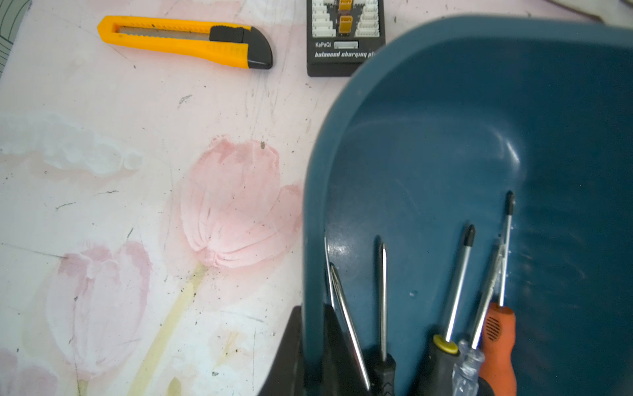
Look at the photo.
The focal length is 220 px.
Looking at this picture, how long is the yellow utility knife? I need it in metres. Format: JSON
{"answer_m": 0.160}
Which is closer to where the photo was taken from, the black connector board or the screwdriver seen at <497, 373>? Format: JSON
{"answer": "screwdriver"}
